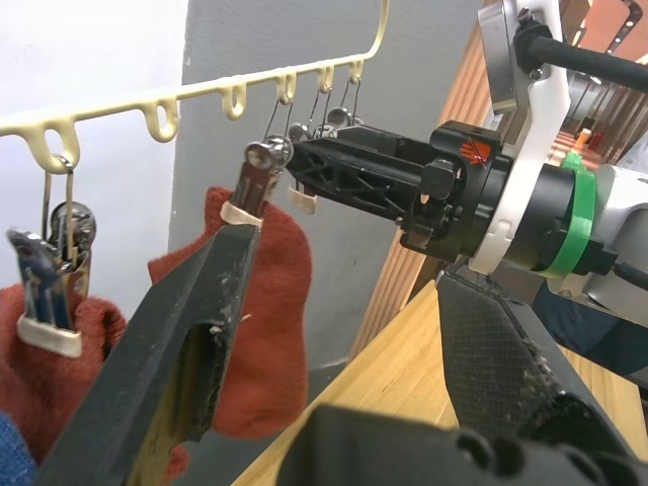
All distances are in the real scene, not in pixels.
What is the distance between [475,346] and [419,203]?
3.13 inches

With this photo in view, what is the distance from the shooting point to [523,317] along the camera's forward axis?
0.075 meters

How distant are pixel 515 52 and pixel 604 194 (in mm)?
63

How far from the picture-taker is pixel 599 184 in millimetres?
150

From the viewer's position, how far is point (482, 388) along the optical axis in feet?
0.244

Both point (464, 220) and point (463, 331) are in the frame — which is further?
point (464, 220)

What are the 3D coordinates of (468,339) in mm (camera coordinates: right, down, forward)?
(31, 20, 84)

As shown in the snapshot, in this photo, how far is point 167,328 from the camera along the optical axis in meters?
0.061

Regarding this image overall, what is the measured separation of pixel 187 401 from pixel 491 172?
131mm

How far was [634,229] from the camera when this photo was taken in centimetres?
14.3

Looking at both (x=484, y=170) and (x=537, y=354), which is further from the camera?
(x=484, y=170)

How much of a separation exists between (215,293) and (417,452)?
4.1cm

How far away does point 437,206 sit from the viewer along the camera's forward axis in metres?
0.151

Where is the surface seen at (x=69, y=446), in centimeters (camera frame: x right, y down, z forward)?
(-2.9, 2.3, 4.6)

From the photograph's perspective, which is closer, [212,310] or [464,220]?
[212,310]

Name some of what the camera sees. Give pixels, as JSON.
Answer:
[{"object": "rust-red sock", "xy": [53, 383]}]

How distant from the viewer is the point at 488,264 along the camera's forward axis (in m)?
0.160

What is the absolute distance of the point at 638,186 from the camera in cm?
14.4
